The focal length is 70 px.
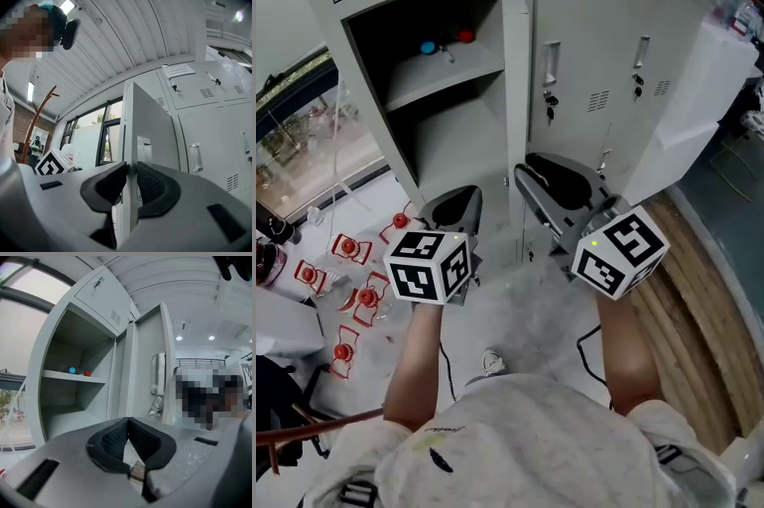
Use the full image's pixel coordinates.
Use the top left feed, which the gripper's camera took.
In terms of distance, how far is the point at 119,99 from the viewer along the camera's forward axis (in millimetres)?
1748

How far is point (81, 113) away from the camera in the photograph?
2.484 metres

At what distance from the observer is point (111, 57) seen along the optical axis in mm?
1126

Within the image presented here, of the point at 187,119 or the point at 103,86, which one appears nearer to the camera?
the point at 187,119

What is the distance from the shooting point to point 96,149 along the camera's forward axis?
4.893 feet

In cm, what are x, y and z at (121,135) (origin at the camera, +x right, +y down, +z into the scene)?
(-2.6, 5.0, 40.9)

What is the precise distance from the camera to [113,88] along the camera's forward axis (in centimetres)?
155.8

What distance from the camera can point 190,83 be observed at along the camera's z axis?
30.5 cm

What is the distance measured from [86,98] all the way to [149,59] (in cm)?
184.4

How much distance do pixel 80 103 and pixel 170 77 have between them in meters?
2.447

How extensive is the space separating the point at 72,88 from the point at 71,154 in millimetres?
1824

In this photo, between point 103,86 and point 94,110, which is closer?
point 103,86

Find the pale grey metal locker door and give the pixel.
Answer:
[150,132]

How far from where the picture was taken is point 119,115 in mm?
1592

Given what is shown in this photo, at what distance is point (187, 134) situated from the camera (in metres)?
0.241

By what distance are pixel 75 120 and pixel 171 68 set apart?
3.116m

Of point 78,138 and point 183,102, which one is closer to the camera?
point 183,102

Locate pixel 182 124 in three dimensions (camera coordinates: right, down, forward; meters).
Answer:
(0.242, -0.007, 0.266)
